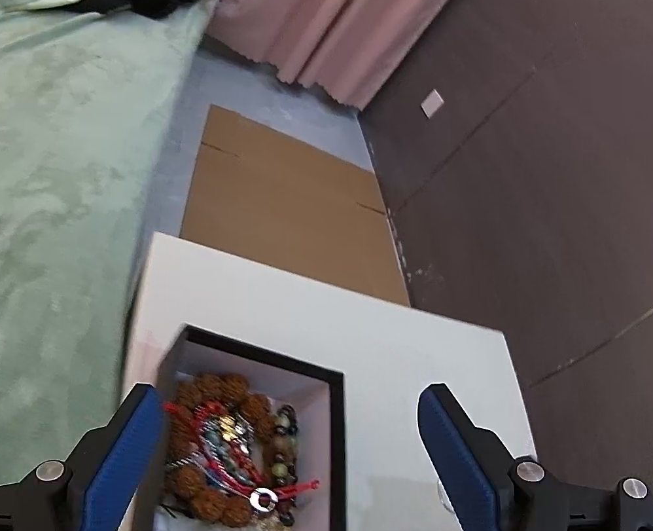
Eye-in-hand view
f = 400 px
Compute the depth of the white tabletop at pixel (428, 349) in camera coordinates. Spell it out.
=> Forty centimetres.
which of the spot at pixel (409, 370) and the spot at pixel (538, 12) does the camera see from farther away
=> The spot at pixel (538, 12).
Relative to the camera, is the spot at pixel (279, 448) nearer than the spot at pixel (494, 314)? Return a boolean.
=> True
